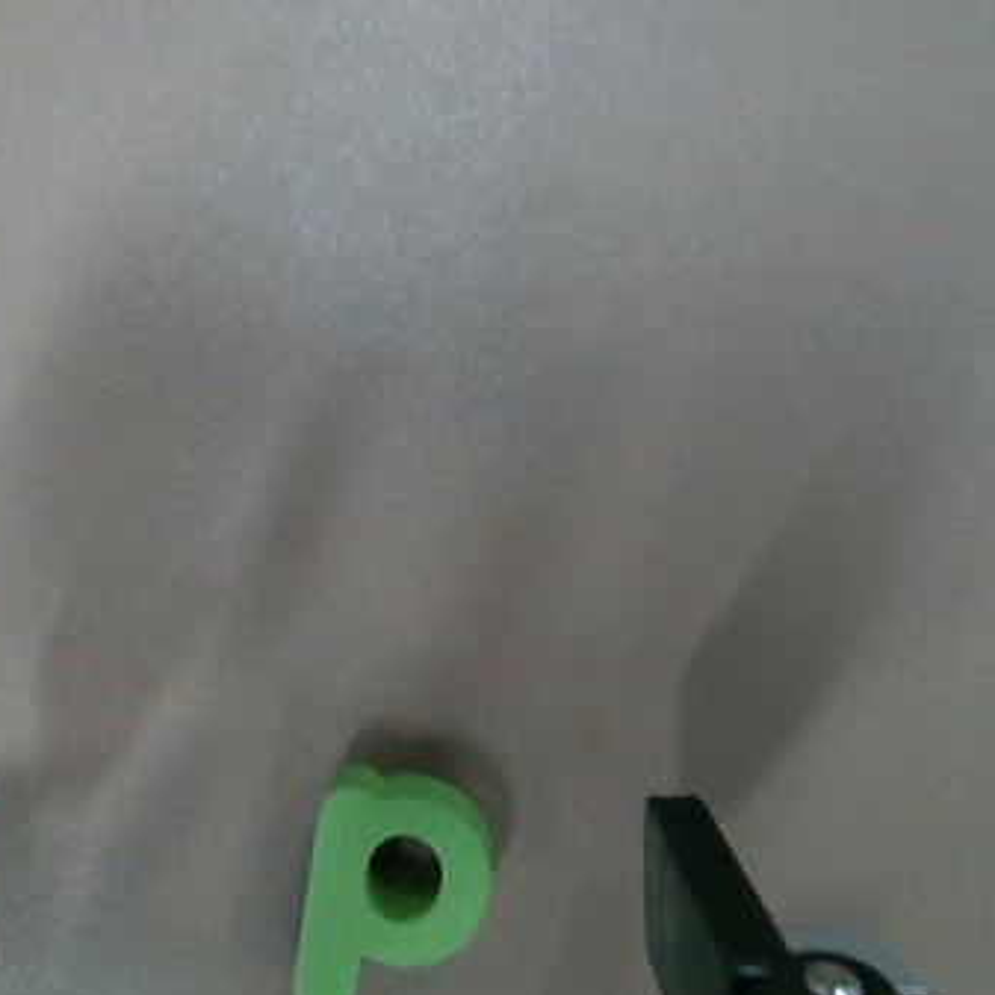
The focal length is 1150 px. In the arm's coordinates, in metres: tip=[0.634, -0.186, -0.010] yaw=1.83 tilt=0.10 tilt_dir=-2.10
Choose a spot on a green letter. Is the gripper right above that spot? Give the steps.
Green letter: pixel (361, 916)
Going straight down, the gripper lands at: (315, 819)
Gap right in the picture ≈ 0.008 m
Gap up in the picture ≈ -0.007 m
Picture right, in the arm's axes = (cos(yaw), sin(yaw)) = (cos(1.83), sin(1.83)) = (-0.256, 0.967)
Picture up, in the arm's axes = (-sin(yaw), cos(yaw)) = (-0.967, -0.256)
Move = gap right · picture right + gap up · picture up = 0.008 · (-0.256, 0.967) + (-0.007) · (-0.967, -0.256) = (0.005, 0.010) m
Target = tip + move = (0.634, -0.186) + (0.005, 0.010) = (0.639, -0.176) m
Distance to move = √(0.005² + 0.010²) = 0.011 m
Lined up (within 0.02 m)? 0.011 < 0.02, so yes
